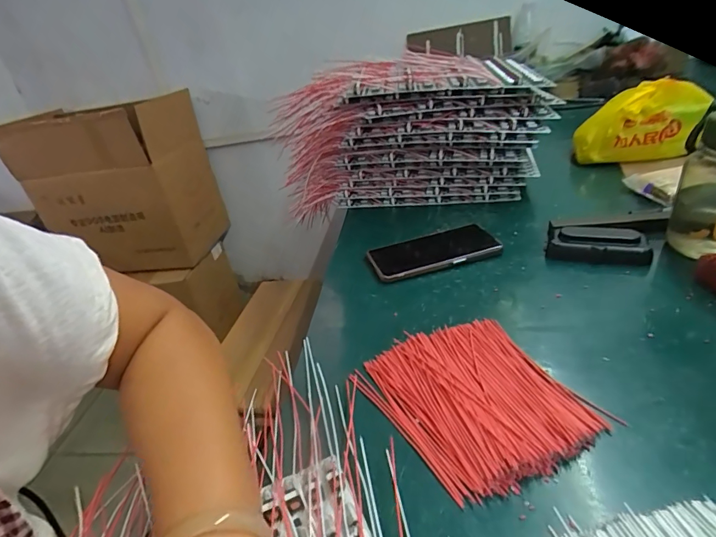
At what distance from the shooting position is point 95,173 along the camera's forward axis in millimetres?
1226

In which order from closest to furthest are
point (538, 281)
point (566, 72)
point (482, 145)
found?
point (538, 281)
point (482, 145)
point (566, 72)

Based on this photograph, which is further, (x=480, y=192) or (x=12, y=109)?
(x=12, y=109)

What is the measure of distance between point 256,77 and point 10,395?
115.6cm

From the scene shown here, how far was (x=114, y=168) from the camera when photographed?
122.3 centimetres

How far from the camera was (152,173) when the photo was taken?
128.9 cm

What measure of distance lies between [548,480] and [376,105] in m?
0.513

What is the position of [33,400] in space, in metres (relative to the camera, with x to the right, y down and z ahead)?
(-0.198, 0.081, 0.256)

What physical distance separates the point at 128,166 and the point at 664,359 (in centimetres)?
132.4

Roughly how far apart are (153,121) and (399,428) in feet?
4.105

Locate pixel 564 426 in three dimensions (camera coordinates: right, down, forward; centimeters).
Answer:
(14.9, 11.4, 30.2)

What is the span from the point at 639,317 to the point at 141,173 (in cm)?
127.1

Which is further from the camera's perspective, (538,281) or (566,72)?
(566,72)

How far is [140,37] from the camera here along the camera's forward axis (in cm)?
141.6

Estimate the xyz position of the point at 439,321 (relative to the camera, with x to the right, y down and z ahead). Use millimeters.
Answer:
(85, 55, 436)

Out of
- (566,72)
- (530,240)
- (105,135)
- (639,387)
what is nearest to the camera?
(639,387)

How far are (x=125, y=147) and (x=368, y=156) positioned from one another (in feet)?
2.894

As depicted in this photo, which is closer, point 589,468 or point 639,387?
point 589,468

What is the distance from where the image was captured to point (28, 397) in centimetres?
25.2

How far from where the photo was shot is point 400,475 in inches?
11.66

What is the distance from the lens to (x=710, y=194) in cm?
46.3

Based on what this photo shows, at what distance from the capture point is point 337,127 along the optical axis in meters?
0.646

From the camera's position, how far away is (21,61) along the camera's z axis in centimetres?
146.3
